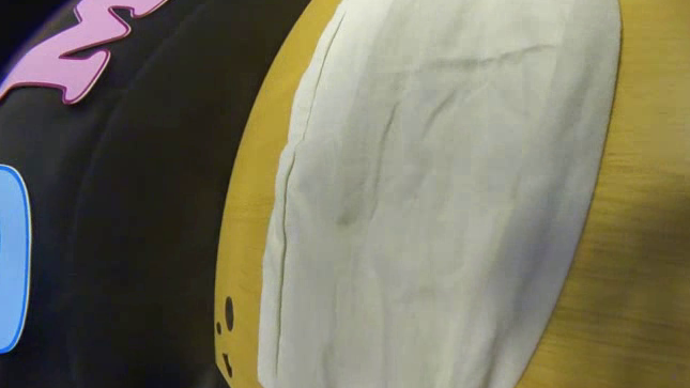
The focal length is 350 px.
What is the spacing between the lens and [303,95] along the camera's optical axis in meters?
0.352

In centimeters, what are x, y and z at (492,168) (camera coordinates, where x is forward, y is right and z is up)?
(13.2, 5.9, 1.4)

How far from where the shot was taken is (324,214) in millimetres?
239

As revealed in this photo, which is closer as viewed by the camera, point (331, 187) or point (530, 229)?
point (530, 229)

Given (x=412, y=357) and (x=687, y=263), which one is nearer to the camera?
(x=687, y=263)

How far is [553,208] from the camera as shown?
0.104 meters

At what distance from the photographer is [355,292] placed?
0.189m

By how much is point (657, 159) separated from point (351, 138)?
178 mm

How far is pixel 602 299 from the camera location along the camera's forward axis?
0.265 ft

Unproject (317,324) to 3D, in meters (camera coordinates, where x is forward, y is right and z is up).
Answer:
(0.224, -0.023, -0.100)

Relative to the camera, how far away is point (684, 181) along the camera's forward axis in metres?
0.066

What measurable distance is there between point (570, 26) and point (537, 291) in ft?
0.427

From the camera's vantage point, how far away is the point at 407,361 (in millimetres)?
144

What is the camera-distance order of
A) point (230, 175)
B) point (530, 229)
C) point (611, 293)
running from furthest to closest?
point (230, 175) → point (530, 229) → point (611, 293)

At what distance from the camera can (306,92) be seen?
0.347 meters

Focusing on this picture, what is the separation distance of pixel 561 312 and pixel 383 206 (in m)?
0.113

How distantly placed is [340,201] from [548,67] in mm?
149
